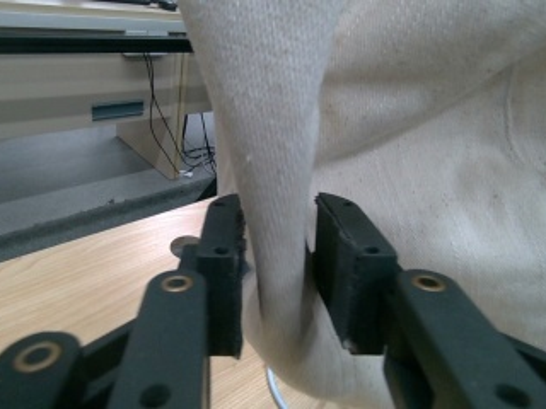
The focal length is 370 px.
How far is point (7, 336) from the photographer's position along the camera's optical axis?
31.7cm

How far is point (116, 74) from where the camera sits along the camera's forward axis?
4.371 ft

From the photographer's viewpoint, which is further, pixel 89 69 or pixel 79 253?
pixel 89 69

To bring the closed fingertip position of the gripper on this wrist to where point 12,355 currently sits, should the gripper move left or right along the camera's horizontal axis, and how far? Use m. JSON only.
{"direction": "left", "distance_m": 0.038}

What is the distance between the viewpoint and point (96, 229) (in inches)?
54.42

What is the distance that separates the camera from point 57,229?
132.9 cm

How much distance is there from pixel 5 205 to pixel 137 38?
86.8 centimetres

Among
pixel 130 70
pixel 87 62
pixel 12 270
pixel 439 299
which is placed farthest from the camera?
pixel 130 70

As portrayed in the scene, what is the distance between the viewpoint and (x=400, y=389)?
0.224ft

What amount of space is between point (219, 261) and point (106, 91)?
1.472m

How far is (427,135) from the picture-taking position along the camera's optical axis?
0.506ft

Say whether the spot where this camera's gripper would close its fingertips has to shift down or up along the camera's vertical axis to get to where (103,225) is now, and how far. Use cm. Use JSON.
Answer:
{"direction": "down", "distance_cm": 7.7}

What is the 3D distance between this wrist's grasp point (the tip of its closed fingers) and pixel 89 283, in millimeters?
349

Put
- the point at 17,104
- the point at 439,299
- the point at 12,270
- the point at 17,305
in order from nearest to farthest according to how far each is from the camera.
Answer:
the point at 439,299, the point at 17,305, the point at 12,270, the point at 17,104

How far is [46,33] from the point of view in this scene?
1.049 meters

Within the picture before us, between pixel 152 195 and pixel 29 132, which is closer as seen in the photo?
pixel 29 132

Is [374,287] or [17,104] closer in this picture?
[374,287]

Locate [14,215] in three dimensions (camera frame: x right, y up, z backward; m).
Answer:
(-0.976, -0.042, -1.312)

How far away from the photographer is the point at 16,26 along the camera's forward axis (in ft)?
3.252

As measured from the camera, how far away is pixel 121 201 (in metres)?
1.530

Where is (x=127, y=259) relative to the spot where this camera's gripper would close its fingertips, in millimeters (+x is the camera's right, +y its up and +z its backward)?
(-176, -59, -318)

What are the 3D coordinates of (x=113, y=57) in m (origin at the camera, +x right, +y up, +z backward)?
(-0.578, 0.535, -1.291)

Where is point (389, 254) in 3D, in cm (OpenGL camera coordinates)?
(2.3, -1.0, -7.6)

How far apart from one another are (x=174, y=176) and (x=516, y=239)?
5.718 ft

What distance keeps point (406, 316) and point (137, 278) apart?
1.294 ft

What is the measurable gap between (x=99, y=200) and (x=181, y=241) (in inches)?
46.97
